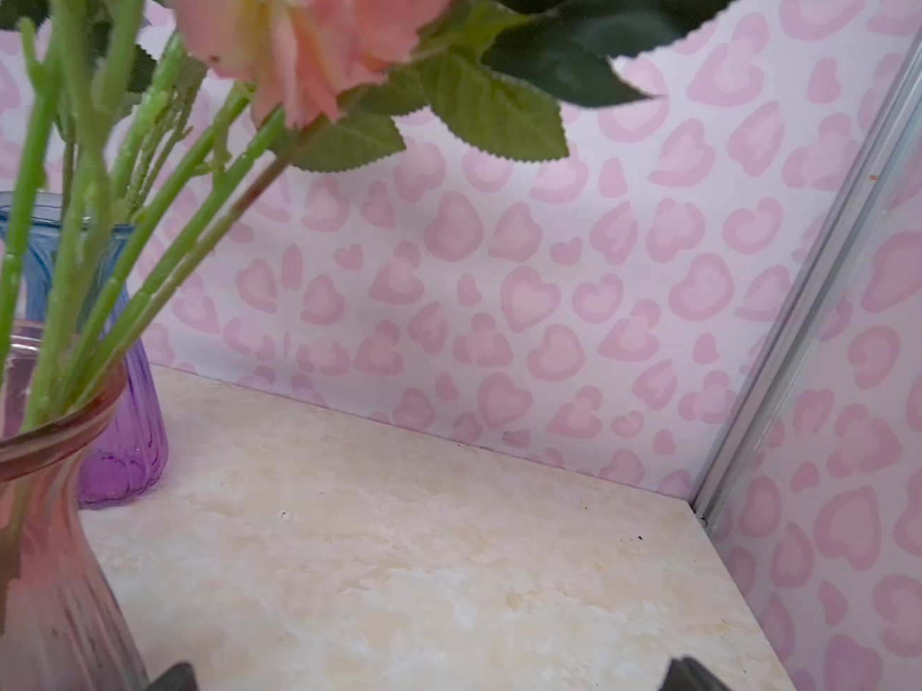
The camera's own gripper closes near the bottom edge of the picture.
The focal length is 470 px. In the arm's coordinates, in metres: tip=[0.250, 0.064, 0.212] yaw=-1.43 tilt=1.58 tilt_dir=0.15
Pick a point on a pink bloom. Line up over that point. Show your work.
Pink bloom: at (310, 43)
Where the gripper would land: below the image
Offset right in the image: about -0.039 m
Offset up in the image: about 0.039 m
Image right, in the arm's axes = (cos(yaw), sin(yaw)) = (cos(-1.43), sin(-1.43)) = (0.140, -0.990)
Image up, in the arm's axes = (-sin(yaw), cos(yaw)) = (0.990, 0.140)
Move = offset right * image right + offset up * image up = -0.039 * (0.140, -0.990) + 0.039 * (0.990, 0.140) = (0.033, 0.044) m
Target = tip + move = (0.250, 0.064) + (0.033, 0.044) = (0.283, 0.108) m
Length of the move = sqrt(0.033^2 + 0.044^2) = 0.055 m
Already lined up (within 0.02 m)? 0.055 >= 0.02, so no
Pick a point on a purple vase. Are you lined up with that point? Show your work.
Purple vase: at (127, 457)
Where the gripper would land: below the image
Offset right in the image: about -0.229 m
Offset up in the image: about 0.285 m
Image right, in the arm's axes = (cos(yaw), sin(yaw)) = (cos(-1.43), sin(-1.43)) = (0.140, -0.990)
Image up, in the arm's axes = (-sin(yaw), cos(yaw)) = (0.990, 0.140)
Move = offset right * image right + offset up * image up = -0.229 * (0.140, -0.990) + 0.285 * (0.990, 0.140) = (0.250, 0.267) m
Target = tip + move = (0.250, 0.064) + (0.250, 0.267) = (0.500, 0.331) m
Length of the move = sqrt(0.250^2 + 0.267^2) = 0.366 m
Lined up (within 0.02 m)? 0.366 >= 0.02, so no
